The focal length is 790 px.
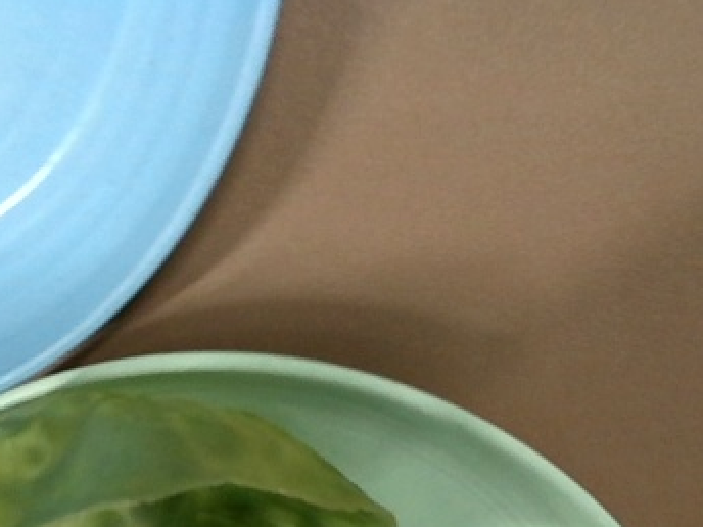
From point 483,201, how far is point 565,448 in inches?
2.22

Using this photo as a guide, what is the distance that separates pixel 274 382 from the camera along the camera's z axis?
14.4 cm

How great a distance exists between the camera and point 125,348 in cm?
16.5

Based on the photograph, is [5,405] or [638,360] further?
[638,360]

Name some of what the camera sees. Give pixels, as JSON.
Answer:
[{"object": "lettuce", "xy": [129, 513]}]

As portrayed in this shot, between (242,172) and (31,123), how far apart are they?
0.042 metres

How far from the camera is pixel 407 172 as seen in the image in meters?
0.157

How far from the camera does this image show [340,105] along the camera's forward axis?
0.154 m

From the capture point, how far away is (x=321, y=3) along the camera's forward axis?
5.89 inches

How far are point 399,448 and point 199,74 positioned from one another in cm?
8.2

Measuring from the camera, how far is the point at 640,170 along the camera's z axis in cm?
15.8

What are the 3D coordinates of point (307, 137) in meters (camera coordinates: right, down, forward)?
(-0.009, -0.024, 0.155)

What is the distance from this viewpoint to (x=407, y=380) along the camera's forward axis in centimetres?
16.7

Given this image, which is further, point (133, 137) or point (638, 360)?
point (638, 360)

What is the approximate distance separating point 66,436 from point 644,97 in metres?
0.121

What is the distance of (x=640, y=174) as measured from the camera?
0.518 ft

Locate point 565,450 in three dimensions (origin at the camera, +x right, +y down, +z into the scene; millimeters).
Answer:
(45, 40, 172)

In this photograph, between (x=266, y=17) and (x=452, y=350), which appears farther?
(x=452, y=350)
